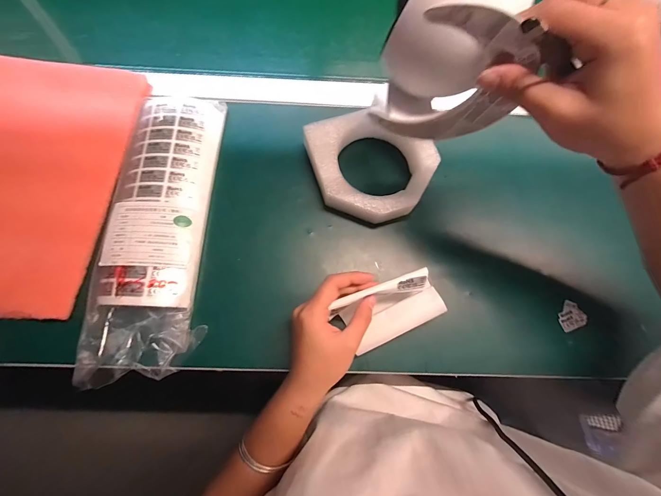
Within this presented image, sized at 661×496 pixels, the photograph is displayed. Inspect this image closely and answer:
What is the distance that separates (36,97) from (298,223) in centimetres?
37.6

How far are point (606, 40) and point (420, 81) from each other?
12.3 centimetres

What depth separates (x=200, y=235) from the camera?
14.00 inches

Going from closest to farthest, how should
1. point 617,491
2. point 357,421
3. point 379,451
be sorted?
point 617,491, point 379,451, point 357,421

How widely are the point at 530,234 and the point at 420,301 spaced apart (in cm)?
22.1

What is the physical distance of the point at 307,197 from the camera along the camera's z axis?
47.5cm

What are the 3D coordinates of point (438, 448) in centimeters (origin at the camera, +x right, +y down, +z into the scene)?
(9.5, 17.7, 26.3)

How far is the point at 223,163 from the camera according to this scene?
42.6cm

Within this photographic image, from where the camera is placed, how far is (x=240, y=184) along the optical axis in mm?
442

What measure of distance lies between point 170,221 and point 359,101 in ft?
0.968

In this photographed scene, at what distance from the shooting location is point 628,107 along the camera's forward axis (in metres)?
0.178

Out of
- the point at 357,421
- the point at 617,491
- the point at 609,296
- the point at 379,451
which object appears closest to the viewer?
the point at 617,491

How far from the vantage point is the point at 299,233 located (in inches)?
19.02

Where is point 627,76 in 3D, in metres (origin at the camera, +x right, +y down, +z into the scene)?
(0.167, -0.096, 0.168)

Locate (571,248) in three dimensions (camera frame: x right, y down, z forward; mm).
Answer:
(310, 0, 384)

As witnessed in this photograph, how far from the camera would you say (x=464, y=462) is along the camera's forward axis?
0.244 metres

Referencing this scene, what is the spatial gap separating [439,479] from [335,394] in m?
0.186

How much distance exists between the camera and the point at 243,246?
44.8 cm

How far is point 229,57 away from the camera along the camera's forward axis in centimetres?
43.1

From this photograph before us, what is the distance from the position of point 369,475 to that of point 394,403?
12.1 centimetres

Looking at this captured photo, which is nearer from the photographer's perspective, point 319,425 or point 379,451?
point 379,451

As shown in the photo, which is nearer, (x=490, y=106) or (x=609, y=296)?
(x=490, y=106)

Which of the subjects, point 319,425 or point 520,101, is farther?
point 319,425
